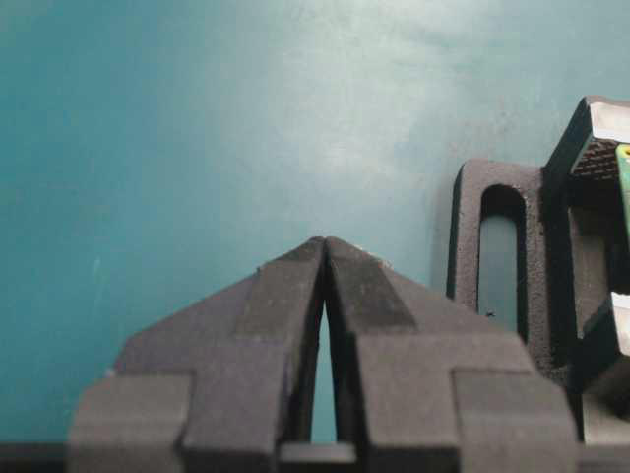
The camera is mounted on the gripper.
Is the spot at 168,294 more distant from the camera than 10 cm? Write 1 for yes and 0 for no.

1

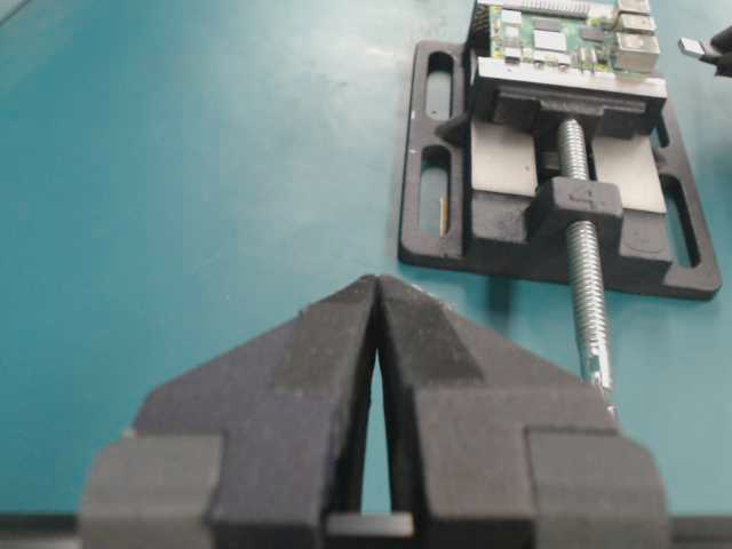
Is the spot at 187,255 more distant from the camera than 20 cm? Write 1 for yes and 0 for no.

1

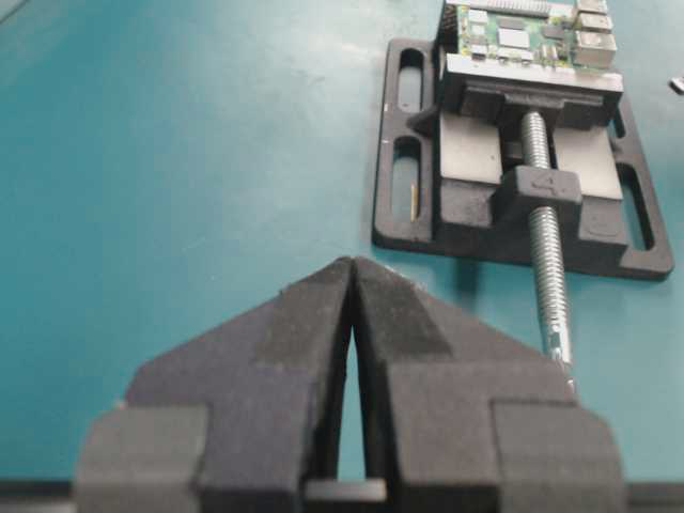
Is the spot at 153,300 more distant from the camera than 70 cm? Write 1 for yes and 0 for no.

0

